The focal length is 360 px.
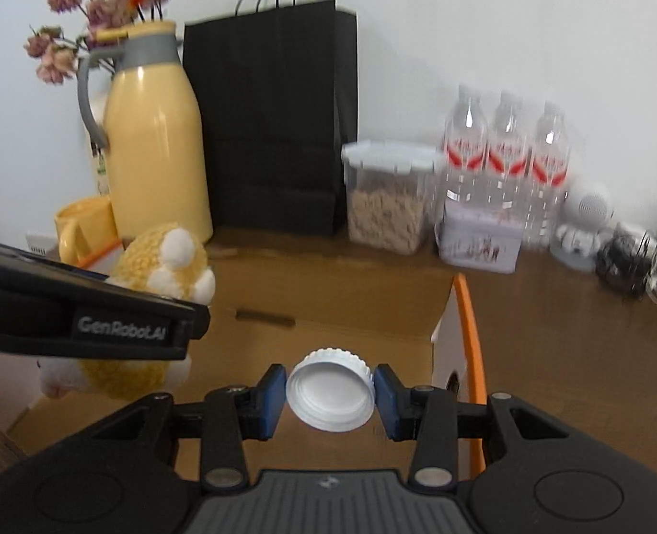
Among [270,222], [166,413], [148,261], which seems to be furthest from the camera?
[270,222]

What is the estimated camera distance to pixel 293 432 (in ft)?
0.71

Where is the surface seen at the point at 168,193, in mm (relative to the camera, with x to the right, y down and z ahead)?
(-197, -92, 404)

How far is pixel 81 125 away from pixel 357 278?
2.735ft

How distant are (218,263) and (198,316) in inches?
6.93

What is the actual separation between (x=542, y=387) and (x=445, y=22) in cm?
48.2

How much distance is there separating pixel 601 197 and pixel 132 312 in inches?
21.34

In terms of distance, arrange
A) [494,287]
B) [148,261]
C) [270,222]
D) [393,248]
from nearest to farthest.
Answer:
1. [148,261]
2. [494,287]
3. [393,248]
4. [270,222]

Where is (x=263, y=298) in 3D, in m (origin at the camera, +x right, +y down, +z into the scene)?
(-0.058, 0.028, 0.313)

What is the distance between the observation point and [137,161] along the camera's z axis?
371 mm

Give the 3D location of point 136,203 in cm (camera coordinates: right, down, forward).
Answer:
(-23.9, -8.2, 39.4)

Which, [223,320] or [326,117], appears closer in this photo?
[223,320]

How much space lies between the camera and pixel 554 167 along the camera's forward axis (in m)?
0.41

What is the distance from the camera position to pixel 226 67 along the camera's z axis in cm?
43.6

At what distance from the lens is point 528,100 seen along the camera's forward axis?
418 mm

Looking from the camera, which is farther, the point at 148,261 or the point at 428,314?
the point at 428,314

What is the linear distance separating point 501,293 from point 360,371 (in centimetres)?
29.9

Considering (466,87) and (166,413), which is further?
(466,87)

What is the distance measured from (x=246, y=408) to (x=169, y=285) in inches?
3.89

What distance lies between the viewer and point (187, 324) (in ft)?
0.37

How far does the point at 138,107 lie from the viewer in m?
0.35

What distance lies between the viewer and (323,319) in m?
0.31

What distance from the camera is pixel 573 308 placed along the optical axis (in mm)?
343
